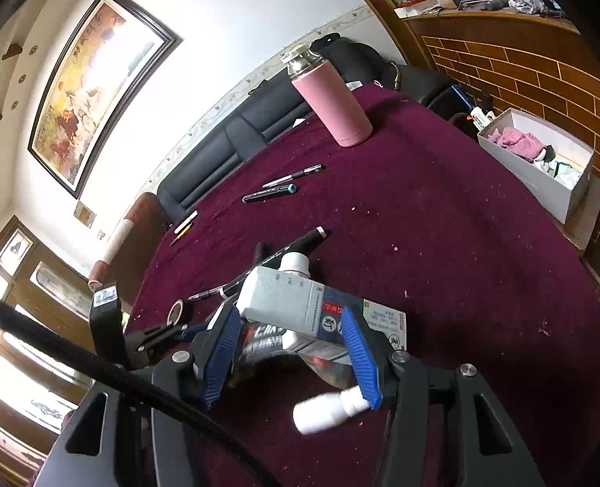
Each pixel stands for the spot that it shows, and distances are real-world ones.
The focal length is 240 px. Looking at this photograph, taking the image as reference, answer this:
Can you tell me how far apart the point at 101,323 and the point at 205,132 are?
1729 mm

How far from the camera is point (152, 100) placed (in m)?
1.28

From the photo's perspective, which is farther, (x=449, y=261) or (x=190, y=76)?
(x=190, y=76)

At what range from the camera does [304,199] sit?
356 millimetres

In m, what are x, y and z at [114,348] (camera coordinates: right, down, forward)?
(-0.181, 0.102, 0.167)

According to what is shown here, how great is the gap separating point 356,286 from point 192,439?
0.607 feet

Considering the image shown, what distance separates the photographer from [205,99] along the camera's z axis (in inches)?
54.14

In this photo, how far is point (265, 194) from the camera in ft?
1.42

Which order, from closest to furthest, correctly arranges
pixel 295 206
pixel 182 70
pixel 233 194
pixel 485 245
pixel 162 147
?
pixel 485 245, pixel 295 206, pixel 233 194, pixel 182 70, pixel 162 147

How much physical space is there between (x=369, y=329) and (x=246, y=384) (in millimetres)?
175

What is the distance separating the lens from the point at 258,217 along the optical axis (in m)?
0.42

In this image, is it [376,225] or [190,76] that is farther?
[190,76]

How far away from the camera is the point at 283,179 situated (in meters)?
0.43

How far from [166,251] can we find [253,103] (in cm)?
112.5

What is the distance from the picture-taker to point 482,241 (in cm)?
15.4

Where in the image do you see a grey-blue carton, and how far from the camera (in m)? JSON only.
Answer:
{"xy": [302, 305], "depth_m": 0.132}

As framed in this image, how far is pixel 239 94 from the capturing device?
1.40 meters

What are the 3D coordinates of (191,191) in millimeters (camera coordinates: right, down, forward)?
(-787, -380, 1599)
